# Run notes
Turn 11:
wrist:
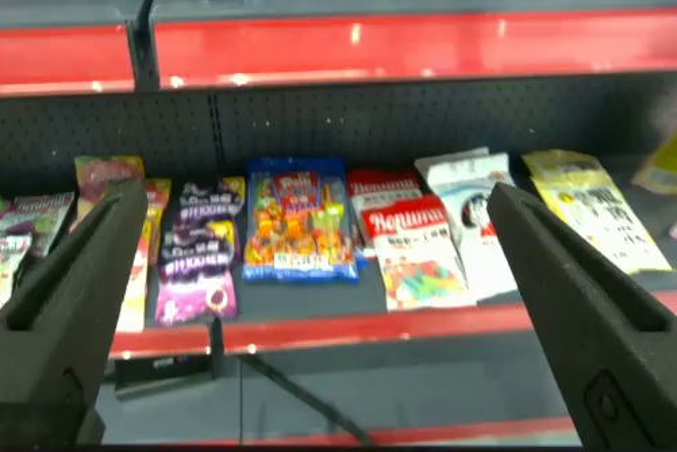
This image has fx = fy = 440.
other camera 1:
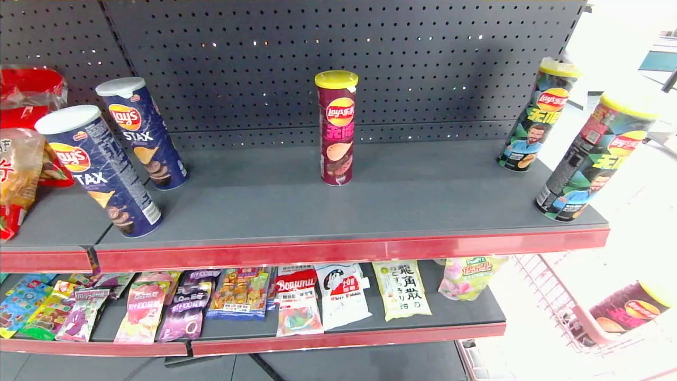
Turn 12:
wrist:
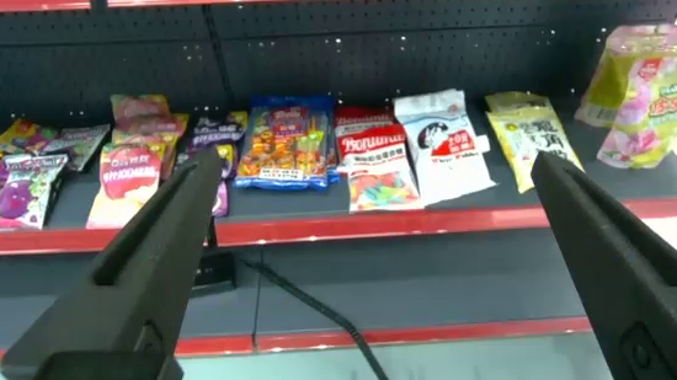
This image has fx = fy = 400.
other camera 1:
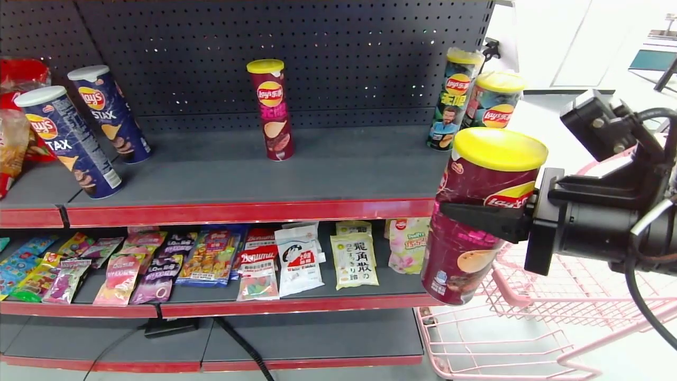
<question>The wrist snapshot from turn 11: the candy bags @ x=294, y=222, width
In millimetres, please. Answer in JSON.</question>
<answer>{"estimate_mm": 148}</answer>
